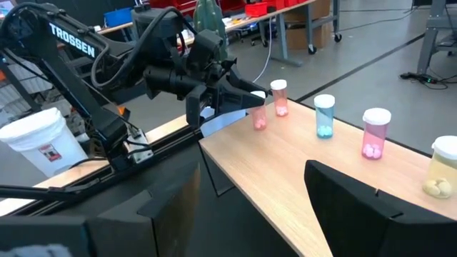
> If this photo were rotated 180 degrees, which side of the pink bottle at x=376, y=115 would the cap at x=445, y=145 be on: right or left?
left
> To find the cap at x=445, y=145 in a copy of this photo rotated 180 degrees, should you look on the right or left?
left
